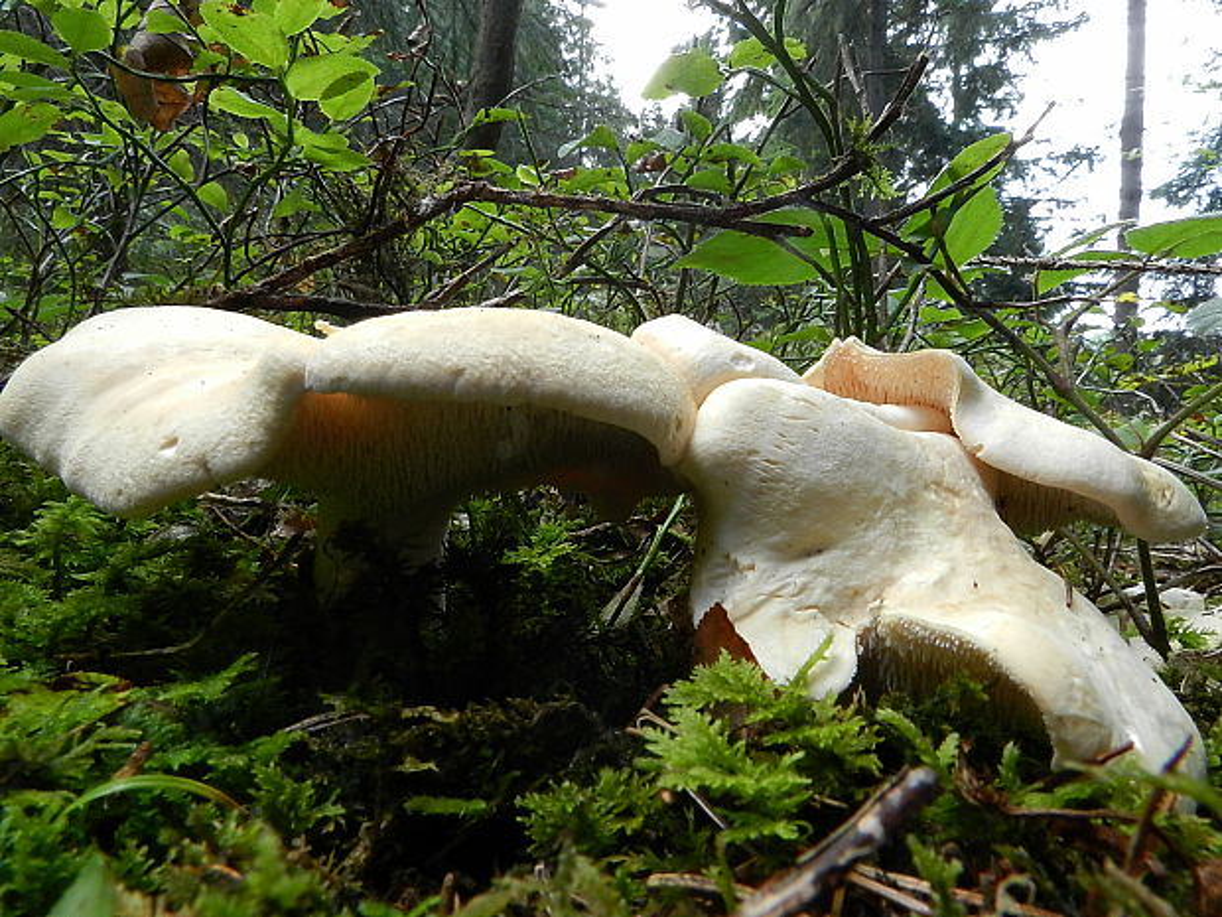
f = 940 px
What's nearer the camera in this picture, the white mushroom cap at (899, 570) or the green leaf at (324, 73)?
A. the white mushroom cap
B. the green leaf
A

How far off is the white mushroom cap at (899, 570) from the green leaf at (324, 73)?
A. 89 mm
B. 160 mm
B

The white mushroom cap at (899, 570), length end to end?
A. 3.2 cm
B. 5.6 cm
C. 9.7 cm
C

